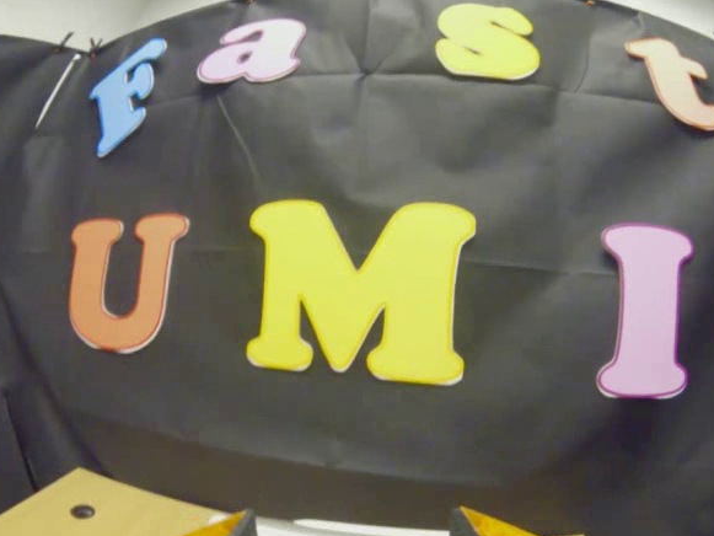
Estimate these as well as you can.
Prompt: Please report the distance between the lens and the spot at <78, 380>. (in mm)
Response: 669 millimeters.

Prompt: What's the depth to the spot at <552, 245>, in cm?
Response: 53.8 centimeters or so.

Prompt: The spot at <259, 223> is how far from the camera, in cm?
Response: It's 62.9 centimeters away.

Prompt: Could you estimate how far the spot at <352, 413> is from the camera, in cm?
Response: Around 57.7 centimeters.

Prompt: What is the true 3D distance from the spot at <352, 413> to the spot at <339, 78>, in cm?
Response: I get 66.3 centimeters.

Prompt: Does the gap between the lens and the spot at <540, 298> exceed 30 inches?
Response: nope

